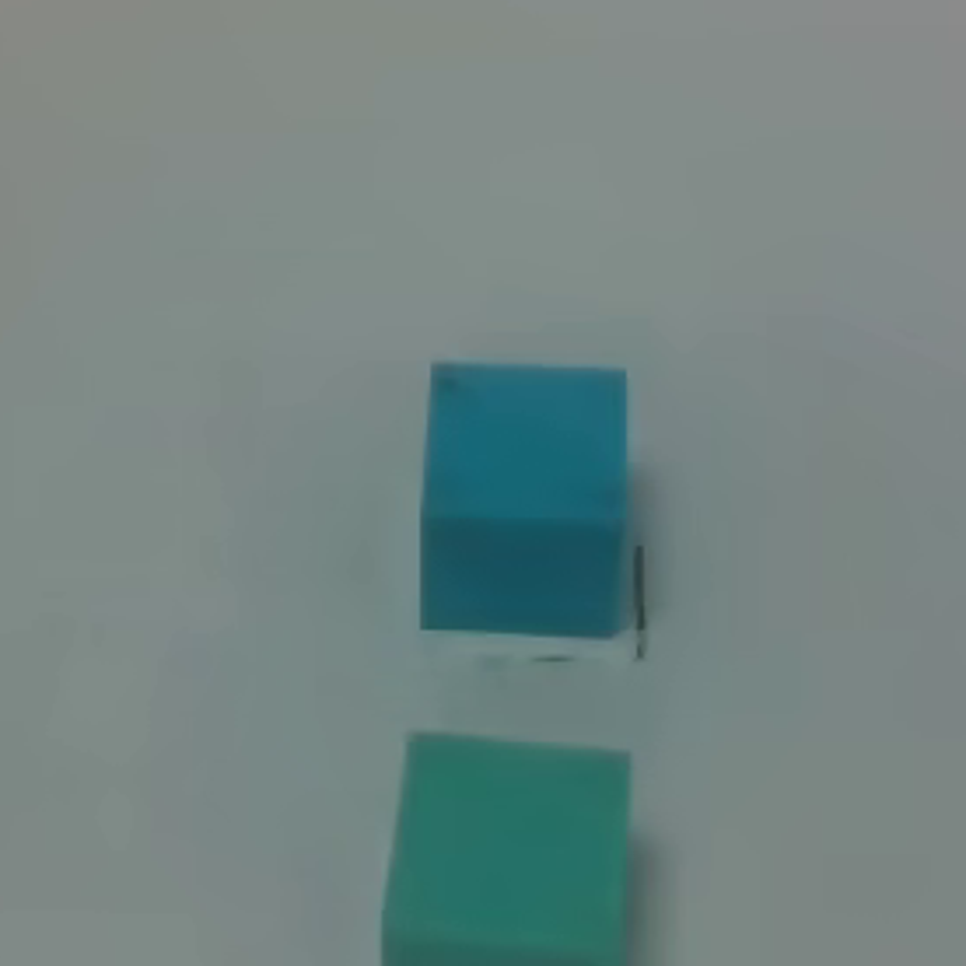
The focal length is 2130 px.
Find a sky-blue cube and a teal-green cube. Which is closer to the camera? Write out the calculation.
Sky-blue cube: at (526, 484), depth ≈ 41.7 cm
Teal-green cube: at (509, 862), depth ≈ 37.0 cm
Comparison: 37.0 < 41.7
Answer: teal-green cube
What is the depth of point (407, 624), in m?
0.444
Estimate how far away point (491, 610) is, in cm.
43.5
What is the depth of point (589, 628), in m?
0.437
